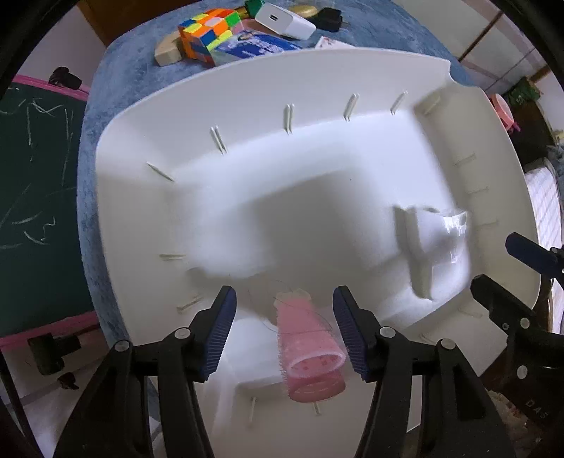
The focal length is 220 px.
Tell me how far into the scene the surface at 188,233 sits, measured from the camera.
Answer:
0.164 metres
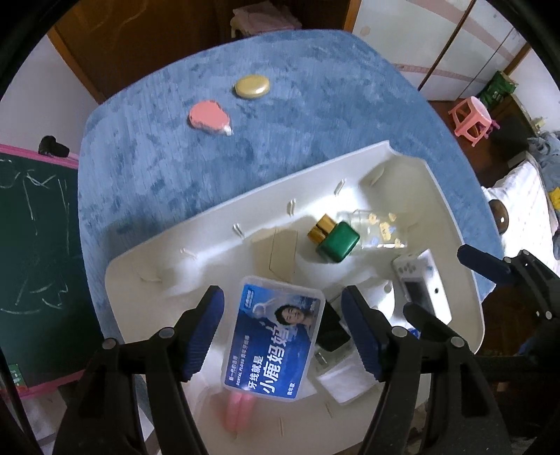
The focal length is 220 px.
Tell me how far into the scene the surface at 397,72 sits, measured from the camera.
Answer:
0.307 metres
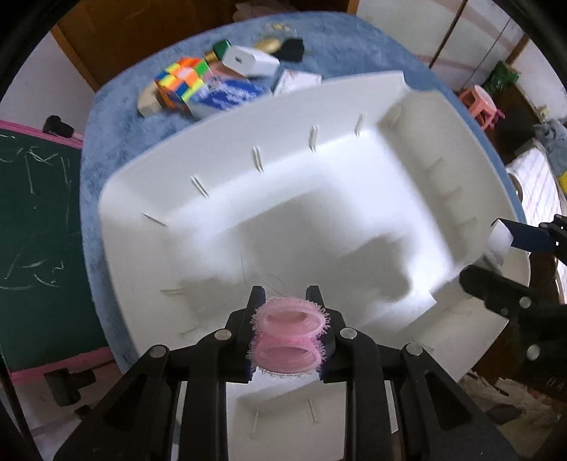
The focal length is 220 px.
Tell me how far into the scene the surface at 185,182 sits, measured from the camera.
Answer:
0.170 metres
